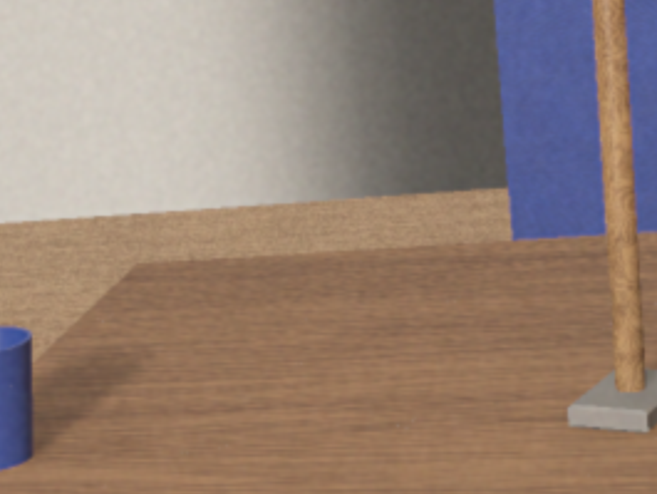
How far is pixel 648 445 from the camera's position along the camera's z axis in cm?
111.7

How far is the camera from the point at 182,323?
1.493 meters

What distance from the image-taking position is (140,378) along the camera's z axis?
4.444 ft

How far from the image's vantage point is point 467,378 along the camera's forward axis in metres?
1.278
